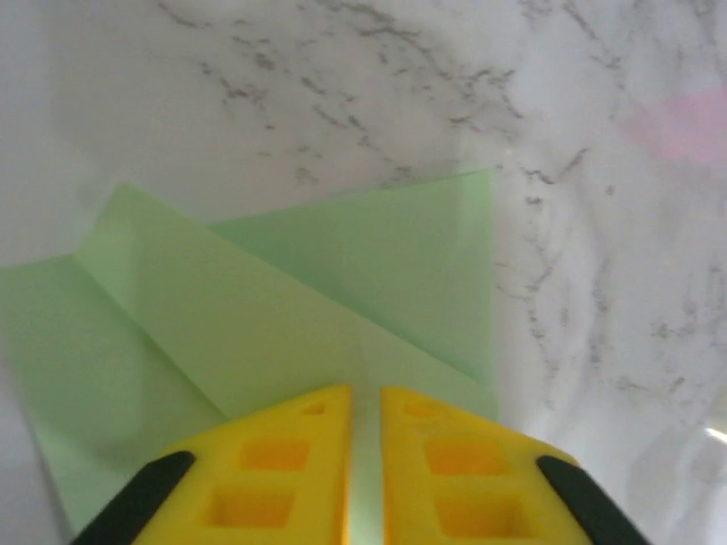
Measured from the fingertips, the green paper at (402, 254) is 3 centimeters away.
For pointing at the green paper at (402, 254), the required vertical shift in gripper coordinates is up.
